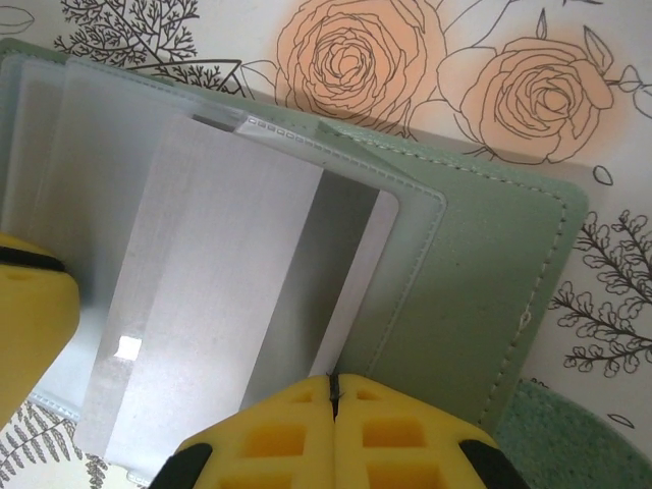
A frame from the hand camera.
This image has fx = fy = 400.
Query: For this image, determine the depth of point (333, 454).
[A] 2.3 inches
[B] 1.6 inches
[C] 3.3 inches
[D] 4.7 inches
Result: A
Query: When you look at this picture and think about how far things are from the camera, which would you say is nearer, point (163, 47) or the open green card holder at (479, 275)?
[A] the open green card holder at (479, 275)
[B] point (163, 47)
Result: A
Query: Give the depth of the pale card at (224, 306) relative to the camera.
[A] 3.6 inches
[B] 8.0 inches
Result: A
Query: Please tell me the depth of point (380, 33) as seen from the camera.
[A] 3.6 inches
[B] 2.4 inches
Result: A
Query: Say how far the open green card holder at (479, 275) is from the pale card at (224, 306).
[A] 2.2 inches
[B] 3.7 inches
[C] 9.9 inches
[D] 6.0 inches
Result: A
